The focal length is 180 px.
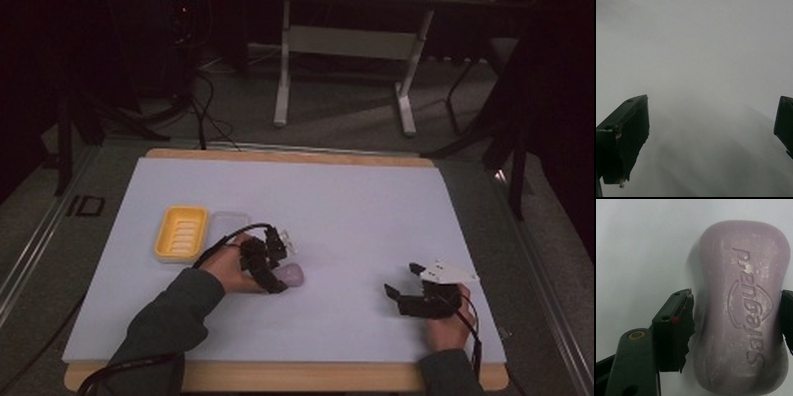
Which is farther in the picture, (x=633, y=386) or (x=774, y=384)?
(x=774, y=384)

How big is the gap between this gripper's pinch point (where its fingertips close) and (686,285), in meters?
0.04

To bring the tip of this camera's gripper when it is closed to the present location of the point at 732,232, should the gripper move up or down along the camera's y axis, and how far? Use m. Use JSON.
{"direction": "up", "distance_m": 0.038}

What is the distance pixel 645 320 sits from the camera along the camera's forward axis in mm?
121

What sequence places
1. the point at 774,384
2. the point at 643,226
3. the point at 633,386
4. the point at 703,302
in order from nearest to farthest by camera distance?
the point at 633,386 → the point at 774,384 → the point at 703,302 → the point at 643,226

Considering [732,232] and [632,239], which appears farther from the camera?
[632,239]

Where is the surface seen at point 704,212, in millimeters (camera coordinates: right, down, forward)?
(7, -58, 121)

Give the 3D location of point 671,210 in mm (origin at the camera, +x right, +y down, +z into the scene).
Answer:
(-15, -58, 123)

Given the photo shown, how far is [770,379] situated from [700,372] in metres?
0.03

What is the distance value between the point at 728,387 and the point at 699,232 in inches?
3.74

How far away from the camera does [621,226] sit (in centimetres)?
12.6

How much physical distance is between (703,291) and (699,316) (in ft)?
0.06

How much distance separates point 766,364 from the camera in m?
0.08

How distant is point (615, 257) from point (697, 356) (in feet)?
0.28

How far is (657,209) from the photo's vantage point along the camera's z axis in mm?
124

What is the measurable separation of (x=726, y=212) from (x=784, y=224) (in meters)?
0.04

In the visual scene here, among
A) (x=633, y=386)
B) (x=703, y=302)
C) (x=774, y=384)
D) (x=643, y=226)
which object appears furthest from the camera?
(x=643, y=226)

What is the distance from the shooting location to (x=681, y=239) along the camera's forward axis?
121 millimetres

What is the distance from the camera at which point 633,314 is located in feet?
0.40

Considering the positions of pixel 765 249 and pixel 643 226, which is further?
pixel 643 226

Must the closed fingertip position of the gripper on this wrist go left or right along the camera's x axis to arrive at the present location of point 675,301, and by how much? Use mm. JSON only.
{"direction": "left", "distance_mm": 34}

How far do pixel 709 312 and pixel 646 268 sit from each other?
0.06 m

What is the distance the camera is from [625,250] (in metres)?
0.12

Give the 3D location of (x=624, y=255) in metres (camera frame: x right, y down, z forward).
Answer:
(-0.045, -0.028, 0.125)

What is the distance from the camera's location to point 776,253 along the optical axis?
0.08 metres

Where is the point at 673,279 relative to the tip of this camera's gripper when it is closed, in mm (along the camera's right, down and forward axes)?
(-39, -19, 10)

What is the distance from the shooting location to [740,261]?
79 millimetres
